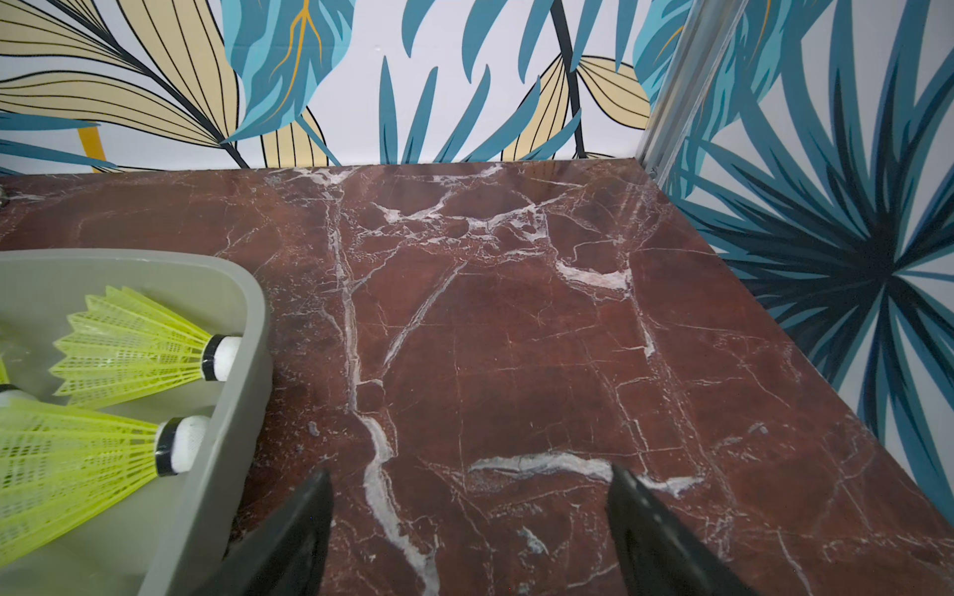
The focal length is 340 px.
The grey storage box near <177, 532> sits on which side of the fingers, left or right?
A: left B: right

A

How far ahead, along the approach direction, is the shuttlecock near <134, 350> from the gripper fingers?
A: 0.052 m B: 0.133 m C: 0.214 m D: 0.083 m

D

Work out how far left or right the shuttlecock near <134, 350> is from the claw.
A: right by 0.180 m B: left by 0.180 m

B

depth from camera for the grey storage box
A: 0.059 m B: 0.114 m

B

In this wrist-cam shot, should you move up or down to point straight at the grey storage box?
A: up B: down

B

